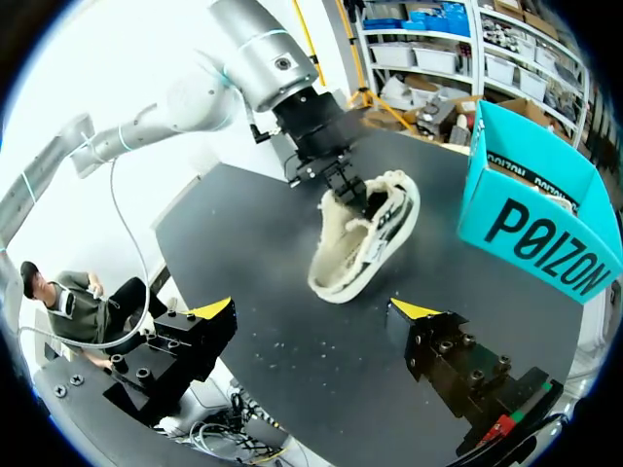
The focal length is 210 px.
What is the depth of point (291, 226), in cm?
41.3
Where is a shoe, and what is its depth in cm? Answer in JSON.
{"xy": [365, 244], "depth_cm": 26.2}
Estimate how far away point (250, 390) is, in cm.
24.4
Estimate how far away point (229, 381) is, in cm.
78.0
